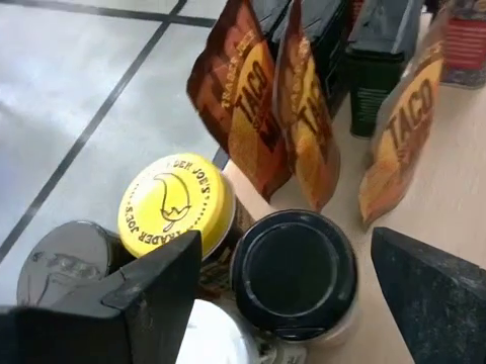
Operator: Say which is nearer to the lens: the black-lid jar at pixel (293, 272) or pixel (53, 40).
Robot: The black-lid jar at pixel (293, 272), it seems.
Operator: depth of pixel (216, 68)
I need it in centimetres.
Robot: It's roughly 15.8 cm from the lens.
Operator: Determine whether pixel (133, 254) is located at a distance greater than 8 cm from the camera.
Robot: yes
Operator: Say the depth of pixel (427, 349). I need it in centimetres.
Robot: About 7.5 cm.
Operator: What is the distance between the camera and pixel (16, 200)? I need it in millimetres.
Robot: Maybe 1726 mm.
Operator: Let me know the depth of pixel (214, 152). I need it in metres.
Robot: Roughly 1.483 m from the viewpoint.
